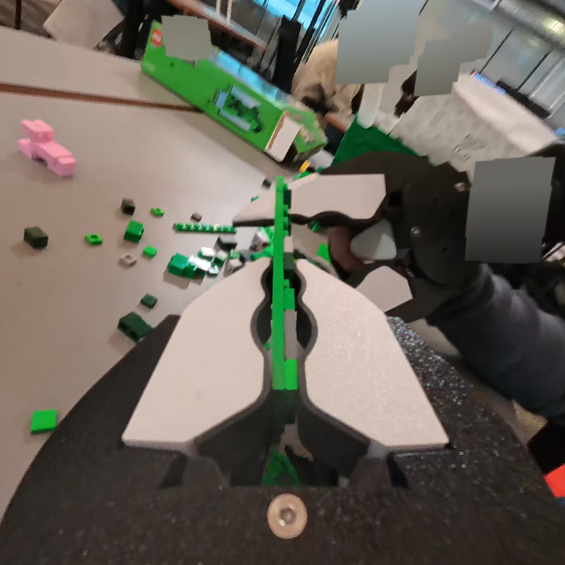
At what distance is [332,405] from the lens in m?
0.07

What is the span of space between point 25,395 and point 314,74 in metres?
2.31

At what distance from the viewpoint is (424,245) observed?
0.20m

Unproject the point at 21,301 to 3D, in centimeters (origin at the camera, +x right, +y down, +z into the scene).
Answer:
(-13.3, 1.0, 17.0)

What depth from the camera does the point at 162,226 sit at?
0.28 metres

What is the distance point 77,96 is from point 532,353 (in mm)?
548

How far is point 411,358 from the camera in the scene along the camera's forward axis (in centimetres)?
8.2

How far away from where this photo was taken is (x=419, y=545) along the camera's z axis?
0.05 metres

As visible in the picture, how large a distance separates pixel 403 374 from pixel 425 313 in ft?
0.45

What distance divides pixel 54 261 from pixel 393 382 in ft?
0.68

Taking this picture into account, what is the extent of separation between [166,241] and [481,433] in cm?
24.9

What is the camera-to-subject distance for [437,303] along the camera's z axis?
0.662ft

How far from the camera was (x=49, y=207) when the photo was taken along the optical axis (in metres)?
0.23

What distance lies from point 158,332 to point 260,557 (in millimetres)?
59

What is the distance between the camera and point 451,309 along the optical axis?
283mm

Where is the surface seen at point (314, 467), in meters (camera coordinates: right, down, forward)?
(0.018, 0.099, 0.176)

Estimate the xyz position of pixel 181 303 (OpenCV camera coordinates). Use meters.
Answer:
(-0.068, 0.014, 0.224)

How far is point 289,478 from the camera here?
164mm
